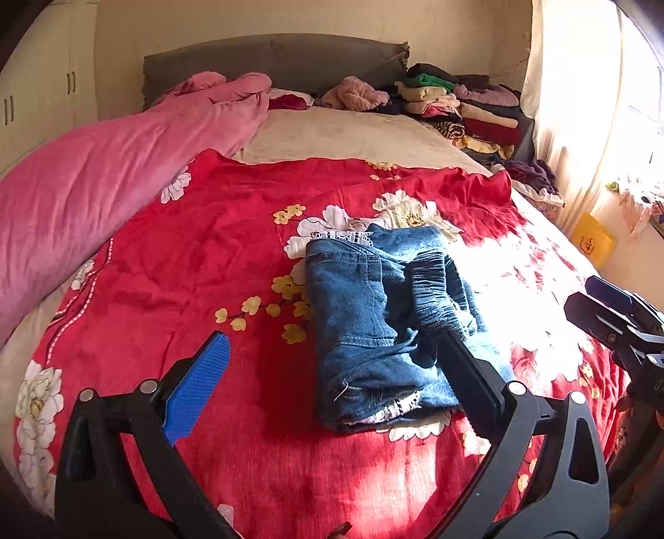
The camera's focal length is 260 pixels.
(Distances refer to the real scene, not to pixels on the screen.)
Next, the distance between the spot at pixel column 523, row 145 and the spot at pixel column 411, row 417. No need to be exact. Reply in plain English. ~206 cm
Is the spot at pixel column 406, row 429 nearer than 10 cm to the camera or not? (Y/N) N
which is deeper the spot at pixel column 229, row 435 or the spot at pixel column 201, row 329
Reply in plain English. Looks like the spot at pixel column 201, row 329.
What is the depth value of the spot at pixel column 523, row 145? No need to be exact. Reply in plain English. It's 135 cm away.
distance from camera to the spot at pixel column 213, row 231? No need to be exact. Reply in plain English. 31 cm or so.
